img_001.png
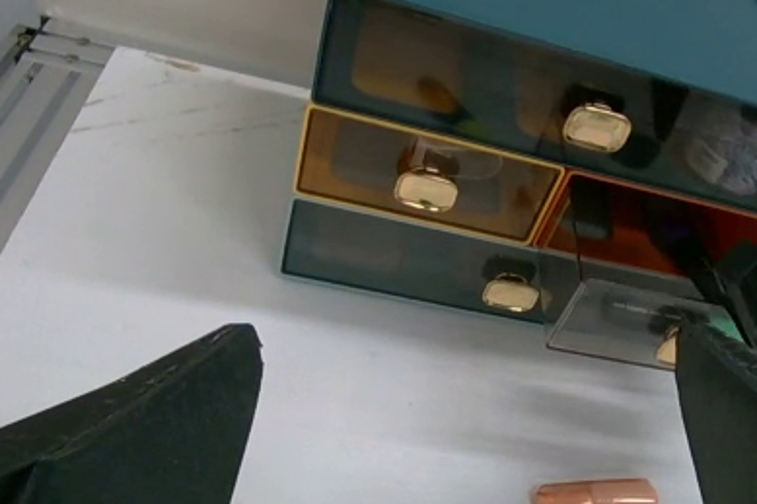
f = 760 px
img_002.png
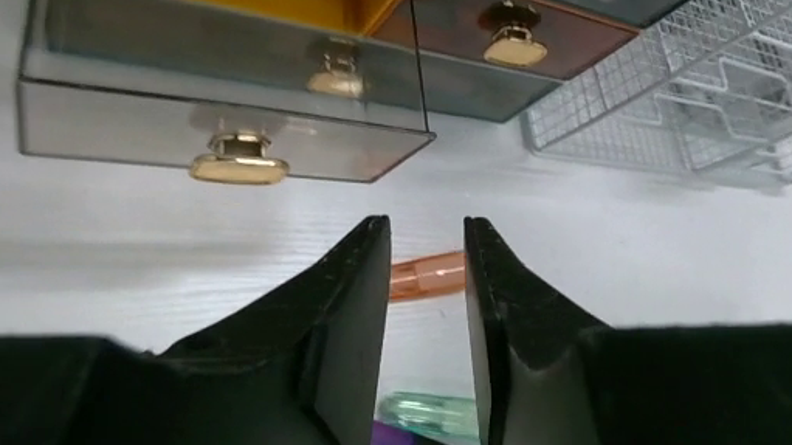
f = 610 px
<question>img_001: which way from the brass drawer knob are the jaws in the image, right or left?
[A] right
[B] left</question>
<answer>B</answer>
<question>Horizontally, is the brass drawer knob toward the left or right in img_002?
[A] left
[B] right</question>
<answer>A</answer>
